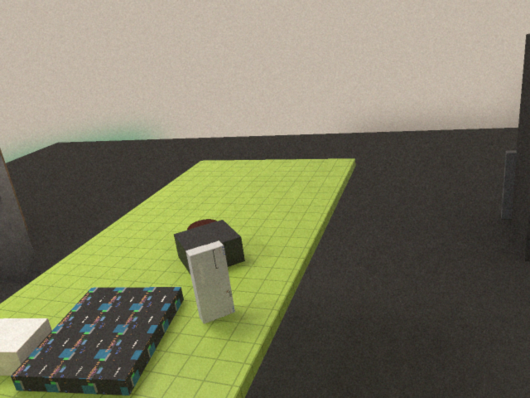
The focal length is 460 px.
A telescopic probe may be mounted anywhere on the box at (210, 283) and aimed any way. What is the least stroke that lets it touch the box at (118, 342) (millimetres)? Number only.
51

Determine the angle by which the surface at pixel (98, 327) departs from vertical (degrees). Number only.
90

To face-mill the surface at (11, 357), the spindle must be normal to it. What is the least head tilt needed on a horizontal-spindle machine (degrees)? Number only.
0

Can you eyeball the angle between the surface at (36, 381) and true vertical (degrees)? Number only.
2

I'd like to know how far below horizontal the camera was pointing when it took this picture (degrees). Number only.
22

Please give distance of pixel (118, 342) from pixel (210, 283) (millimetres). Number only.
182

